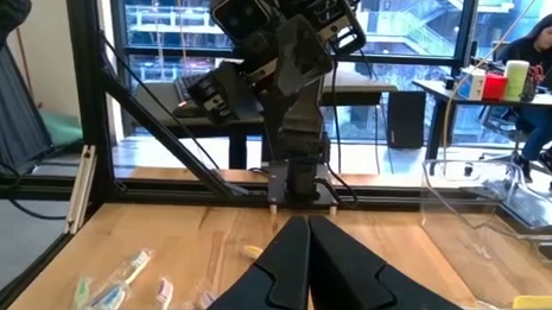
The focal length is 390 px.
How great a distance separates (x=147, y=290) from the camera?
46.7 centimetres

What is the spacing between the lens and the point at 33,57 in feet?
10.48

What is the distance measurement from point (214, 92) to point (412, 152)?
332.6cm

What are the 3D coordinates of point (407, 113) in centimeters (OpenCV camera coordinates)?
(116.9, -36.7, 341.9)

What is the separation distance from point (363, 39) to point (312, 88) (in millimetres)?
318

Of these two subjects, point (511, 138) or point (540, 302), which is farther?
point (511, 138)

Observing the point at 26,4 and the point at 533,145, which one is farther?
the point at 533,145

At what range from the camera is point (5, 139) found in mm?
2704

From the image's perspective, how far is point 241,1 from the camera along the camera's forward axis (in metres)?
0.36

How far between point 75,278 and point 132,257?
0.244ft

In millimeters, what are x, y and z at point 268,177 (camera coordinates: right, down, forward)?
(-14, 45, 760)

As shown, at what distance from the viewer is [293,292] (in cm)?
6.2

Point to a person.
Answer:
(547, 56)

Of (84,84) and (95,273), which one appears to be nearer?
(95,273)

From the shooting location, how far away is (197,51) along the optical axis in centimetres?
356.9

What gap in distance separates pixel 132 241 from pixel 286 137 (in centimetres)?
29.6

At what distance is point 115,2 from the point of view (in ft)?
11.20

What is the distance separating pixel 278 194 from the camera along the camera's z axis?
27.47 inches
